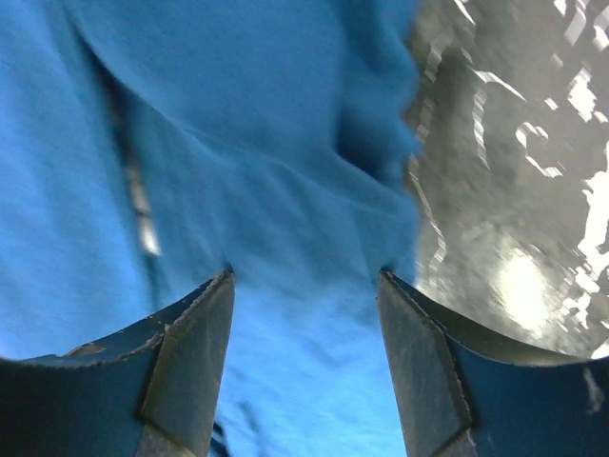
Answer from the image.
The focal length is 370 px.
In the actual world, pixel (525, 39) is how far from pixel (72, 321)? Reply in plain English. I get 19.2 centimeters.
Range to pixel (495, 272)? Reply in plain English. Pixel (495, 272) sits about 15.5 centimeters away.
Camera distance of pixel (525, 39)? Reply in plain English. It's 10.8 centimeters away.
From the camera, how far is pixel (511, 104)? Reply in plain English. 11.9 centimeters from the camera.
Of the two, pixel (72, 321) and pixel (238, 110), which one is farther back? Reply in plain English. Pixel (72, 321) is the more distant one.
How far back from the lens is pixel (292, 192)? Reply in plain English. 13.4 centimeters, roughly.
Work out how far pixel (222, 277) is from the camera's viewpoint. Reply in plain English. Looks like 13.7 centimeters.
Say how far pixel (495, 272) is from pixel (292, 192). Reply in plain English. The distance is about 9.2 centimeters.
